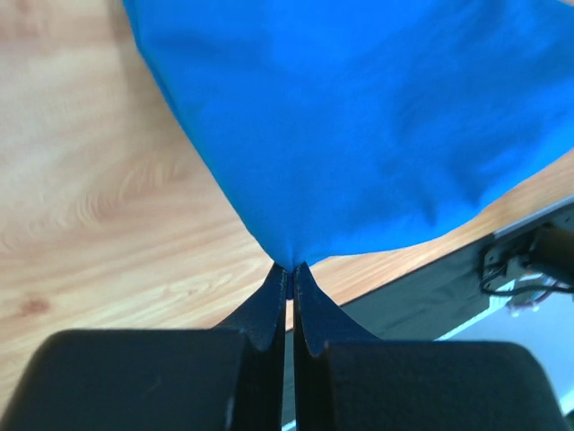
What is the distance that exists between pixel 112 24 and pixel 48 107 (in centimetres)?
5.8

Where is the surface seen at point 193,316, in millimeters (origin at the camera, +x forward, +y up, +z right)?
(282, -80, -81)

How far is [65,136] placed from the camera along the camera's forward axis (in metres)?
0.20

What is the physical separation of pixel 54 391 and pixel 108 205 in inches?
8.67

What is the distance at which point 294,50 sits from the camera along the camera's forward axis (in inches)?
7.98

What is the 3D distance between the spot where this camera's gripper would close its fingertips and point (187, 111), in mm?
95

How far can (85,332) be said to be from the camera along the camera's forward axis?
1.30 inches

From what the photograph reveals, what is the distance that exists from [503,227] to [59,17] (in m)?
0.46

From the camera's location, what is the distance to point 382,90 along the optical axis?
22.0 centimetres

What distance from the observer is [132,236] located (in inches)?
9.40

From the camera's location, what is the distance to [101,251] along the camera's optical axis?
9.20 inches

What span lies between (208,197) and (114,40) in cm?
11.0

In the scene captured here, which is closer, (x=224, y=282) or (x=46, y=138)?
(x=46, y=138)

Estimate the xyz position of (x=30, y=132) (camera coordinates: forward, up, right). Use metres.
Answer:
(0.194, 0.048, -0.147)

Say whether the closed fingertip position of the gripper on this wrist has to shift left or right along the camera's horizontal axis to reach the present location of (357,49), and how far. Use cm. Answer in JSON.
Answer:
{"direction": "right", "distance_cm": 4.1}

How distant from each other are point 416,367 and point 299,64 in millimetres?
201

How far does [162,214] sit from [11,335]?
0.412 feet

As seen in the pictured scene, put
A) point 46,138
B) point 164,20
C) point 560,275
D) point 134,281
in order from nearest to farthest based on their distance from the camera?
point 164,20, point 46,138, point 134,281, point 560,275

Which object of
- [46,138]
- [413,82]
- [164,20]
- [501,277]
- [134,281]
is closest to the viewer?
[164,20]

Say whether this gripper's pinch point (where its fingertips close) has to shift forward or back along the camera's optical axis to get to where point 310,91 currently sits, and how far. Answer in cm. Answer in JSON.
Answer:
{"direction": "forward", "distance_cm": 5.7}

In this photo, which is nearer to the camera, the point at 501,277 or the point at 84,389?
the point at 84,389

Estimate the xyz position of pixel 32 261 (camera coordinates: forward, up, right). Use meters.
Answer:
(0.218, -0.027, -0.164)

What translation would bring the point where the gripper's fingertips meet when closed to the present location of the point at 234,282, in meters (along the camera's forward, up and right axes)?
(0.138, -0.032, -0.047)

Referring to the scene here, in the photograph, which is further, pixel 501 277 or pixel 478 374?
pixel 501 277

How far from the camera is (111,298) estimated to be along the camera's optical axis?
0.25 metres

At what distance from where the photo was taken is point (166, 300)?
26.7cm

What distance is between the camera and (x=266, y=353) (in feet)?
0.14
